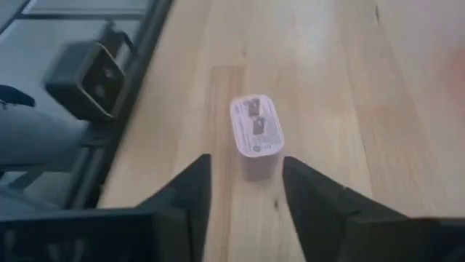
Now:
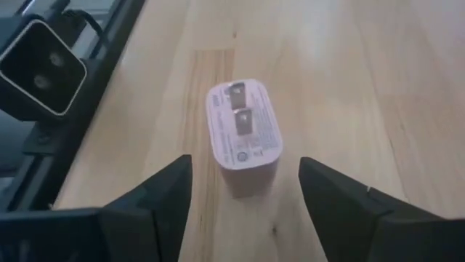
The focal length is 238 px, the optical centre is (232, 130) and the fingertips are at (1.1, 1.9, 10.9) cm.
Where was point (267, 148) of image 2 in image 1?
[273, 143]
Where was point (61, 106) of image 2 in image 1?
[109, 109]
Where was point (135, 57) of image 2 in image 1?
[162, 69]
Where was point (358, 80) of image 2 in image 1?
[341, 93]
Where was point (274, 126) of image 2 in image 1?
[278, 129]
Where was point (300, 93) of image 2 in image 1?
[297, 102]
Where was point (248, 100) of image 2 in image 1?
[260, 110]
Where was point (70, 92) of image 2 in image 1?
[116, 98]
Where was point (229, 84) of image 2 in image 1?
[247, 98]
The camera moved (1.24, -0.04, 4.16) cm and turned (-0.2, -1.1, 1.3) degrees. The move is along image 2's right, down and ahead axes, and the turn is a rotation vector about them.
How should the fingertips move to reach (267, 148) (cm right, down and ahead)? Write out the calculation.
In image 1: (273, 143)
Lens distortion: small
Without the rotation = (273, 143) rotated by (0.2, 1.1, -1.3) degrees = (278, 141)
Parallax in x = 278 - 267 = 11 px
Pixels from centre = 278 - 232 = 46 px
Depth = (focal length × move right - pixels from centre × move ahead) / parallax = (238 × 1.24 - 46 × 4.16) / 11 = (295.12 - 191.36) / 11 = 103.76 / 11 = 9.4 cm
Right of the camera = (x - centre x) × depth / focal length = (267 - 232) × 9.4 / 238 = 1.4 cm
Down from the camera = (y - centre y) × depth / focal length = (148 - 130) × 9.4 / 238 = 0.7 cm
Offset = (right, down, depth) - fingertips = (1.4, 0.7, 9.4) - (1.1, 1.9, 10.9) = (0.3, -1.2, -1.5) cm
Would closing now pinch that exact spot? maybe
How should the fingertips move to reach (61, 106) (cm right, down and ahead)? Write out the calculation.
In image 1: (109, 109)
Lens distortion: small
Without the rotation = (109, 109) rotated by (0.2, 1.1, -1.3) degrees = (114, 111)
Parallax in x = 114 - 61 = 53 px
Pixels from centre = 114 - 232 = -118 px
Depth = (focal length × move right - pixels from centre × move ahead) / parallax = (238 × 1.24 - (-118) × 4.16) / 53 = (295.12 - (-490.88)) / 53 = 786 / 53 = 14.8 cm
Right of the camera ≈ -10.8 cm
Down from the camera ≈ -1.5 cm
Offset = (right, down, depth) - fingertips = (-10.8, -1.5, 14.8) - (1.1, 1.9, 10.9) = (-11.9, -3.4, 3.9) cm
Would closing now pinch that exact spot? no
